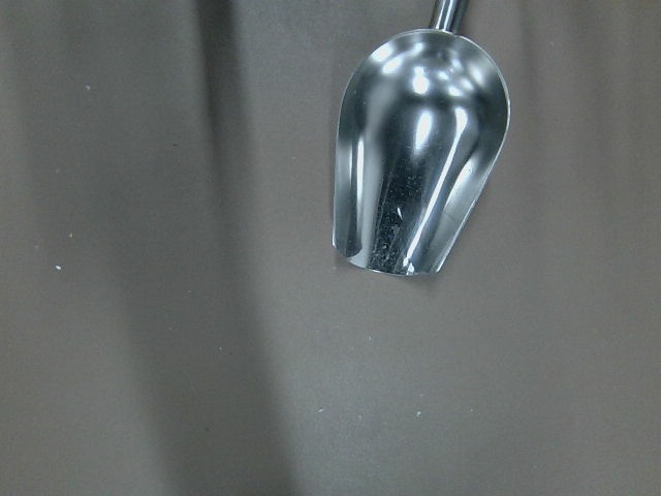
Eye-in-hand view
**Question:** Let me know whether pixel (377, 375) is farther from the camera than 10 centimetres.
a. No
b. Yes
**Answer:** b

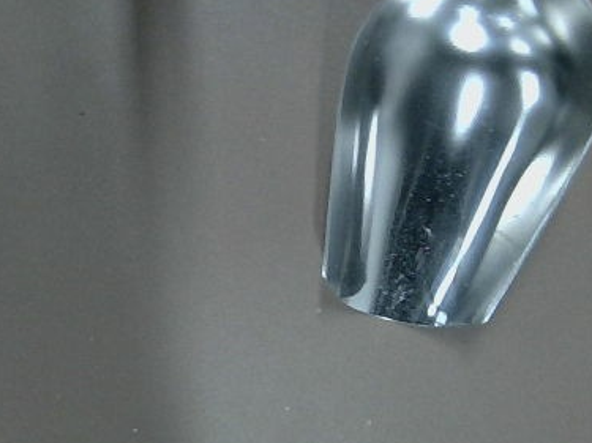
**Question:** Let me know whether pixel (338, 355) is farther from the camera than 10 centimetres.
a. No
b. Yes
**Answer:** b

